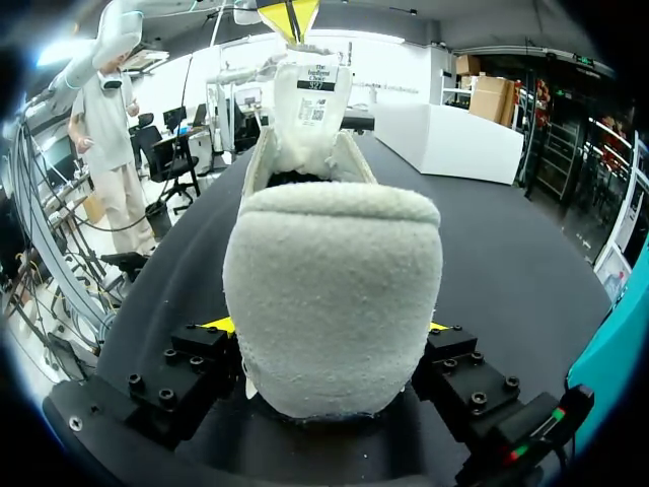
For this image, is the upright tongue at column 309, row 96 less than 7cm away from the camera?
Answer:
no
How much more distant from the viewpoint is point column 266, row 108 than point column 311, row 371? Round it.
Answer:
362cm
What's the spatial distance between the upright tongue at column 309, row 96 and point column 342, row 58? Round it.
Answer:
160cm
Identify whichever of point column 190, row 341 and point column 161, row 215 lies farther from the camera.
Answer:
point column 161, row 215
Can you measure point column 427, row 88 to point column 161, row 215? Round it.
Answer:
490cm
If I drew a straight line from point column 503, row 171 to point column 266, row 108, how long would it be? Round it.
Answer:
447cm
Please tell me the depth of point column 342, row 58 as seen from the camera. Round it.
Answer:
115cm
